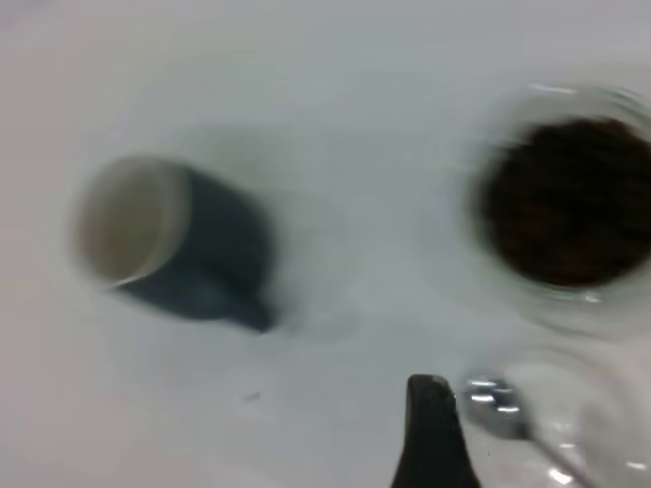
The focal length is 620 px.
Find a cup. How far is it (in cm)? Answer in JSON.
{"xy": [175, 239], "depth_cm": 30.9}
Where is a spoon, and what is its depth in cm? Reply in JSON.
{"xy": [495, 407], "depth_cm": 31.0}
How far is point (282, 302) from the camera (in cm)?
38.0
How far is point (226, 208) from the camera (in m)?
0.34
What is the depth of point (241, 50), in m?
0.44
